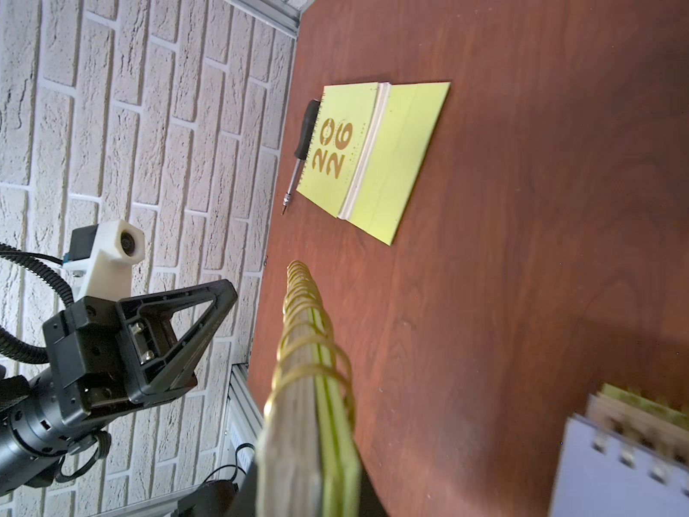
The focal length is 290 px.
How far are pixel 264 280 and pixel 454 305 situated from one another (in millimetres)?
400

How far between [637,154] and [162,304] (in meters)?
0.32

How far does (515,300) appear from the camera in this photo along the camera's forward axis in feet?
0.73

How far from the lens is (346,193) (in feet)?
1.20

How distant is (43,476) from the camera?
18.7 centimetres

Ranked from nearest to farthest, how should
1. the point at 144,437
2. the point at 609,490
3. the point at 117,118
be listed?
the point at 609,490
the point at 117,118
the point at 144,437

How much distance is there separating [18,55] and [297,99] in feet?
1.39

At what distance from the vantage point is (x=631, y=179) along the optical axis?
0.18 m

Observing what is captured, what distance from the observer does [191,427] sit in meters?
0.64

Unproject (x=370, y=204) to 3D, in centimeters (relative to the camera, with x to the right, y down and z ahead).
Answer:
(2.7, -5.8, 34.0)

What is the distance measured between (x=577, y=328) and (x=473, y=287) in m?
0.07

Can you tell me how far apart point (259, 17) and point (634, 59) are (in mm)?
625

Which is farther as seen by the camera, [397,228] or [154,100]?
[154,100]

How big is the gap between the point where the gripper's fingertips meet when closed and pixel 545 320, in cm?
18.1

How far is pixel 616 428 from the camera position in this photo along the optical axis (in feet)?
0.51

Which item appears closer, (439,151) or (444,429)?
(444,429)

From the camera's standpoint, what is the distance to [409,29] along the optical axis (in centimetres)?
32.1

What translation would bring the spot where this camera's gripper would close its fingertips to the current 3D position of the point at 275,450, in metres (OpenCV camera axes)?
(-0.002, -0.013, -0.037)

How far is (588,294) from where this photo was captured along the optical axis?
7.63 inches

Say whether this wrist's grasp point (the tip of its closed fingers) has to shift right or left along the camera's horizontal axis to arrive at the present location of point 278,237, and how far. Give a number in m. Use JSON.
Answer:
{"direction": "left", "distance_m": 0.115}

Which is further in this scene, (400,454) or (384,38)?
(384,38)

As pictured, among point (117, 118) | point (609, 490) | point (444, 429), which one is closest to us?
point (609, 490)

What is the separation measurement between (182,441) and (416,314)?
66.5cm

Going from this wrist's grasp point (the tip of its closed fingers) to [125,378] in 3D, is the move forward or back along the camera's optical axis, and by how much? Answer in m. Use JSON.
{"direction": "forward", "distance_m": 0.099}

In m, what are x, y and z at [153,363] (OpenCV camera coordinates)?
(-0.143, 0.074, 0.201)

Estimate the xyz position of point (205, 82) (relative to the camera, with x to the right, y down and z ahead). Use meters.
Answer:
(-0.272, -0.319, 0.529)

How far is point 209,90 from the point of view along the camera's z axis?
53.6cm
